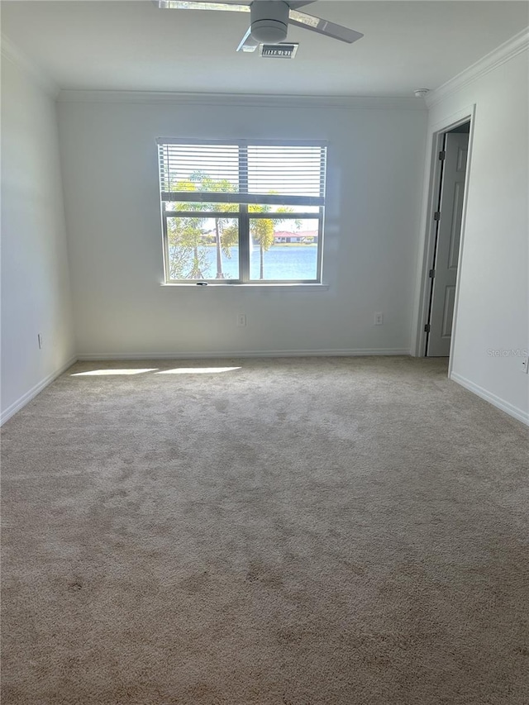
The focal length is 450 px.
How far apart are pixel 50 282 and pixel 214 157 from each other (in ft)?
6.55

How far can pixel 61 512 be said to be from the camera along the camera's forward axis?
2156mm

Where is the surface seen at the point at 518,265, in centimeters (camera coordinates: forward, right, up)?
(327, 184, 63)

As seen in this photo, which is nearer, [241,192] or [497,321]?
[497,321]

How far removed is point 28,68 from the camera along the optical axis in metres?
3.53

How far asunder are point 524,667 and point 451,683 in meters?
0.25

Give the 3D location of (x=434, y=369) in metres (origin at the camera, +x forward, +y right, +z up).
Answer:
(4.57, 1.71, -0.17)

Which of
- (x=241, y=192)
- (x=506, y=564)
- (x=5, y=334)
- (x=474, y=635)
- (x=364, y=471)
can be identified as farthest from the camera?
(x=241, y=192)

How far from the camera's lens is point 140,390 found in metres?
3.88

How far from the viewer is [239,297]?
4.82 metres

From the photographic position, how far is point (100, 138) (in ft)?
14.3

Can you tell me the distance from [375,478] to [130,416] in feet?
5.96

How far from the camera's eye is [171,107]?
437cm

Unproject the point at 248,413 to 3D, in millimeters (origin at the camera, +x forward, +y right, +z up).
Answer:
(3379, -120, -456)

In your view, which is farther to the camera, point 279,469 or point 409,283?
point 409,283

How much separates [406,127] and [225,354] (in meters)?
2.99

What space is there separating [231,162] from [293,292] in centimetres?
146

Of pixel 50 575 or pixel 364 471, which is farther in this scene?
pixel 364 471

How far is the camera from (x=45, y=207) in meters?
3.99

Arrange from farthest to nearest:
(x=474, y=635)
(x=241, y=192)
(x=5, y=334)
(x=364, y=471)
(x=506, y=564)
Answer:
(x=241, y=192) → (x=5, y=334) → (x=364, y=471) → (x=506, y=564) → (x=474, y=635)

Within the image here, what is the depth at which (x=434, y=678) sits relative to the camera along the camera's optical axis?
4.46 feet

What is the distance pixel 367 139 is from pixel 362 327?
1938 mm

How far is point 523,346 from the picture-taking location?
3.26 meters
